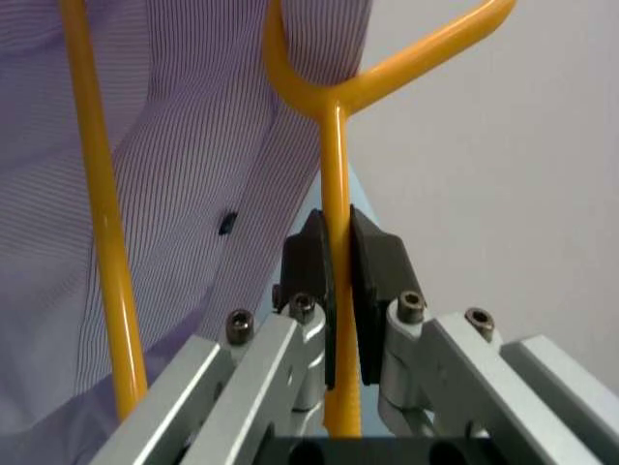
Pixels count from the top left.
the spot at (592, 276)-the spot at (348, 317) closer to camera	spot at (348, 317)
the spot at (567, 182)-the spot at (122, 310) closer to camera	spot at (122, 310)
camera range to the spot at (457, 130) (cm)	55
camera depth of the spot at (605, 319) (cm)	49
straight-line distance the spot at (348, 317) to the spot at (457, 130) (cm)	53
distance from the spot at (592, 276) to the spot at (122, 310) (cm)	65
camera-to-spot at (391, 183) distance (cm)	58
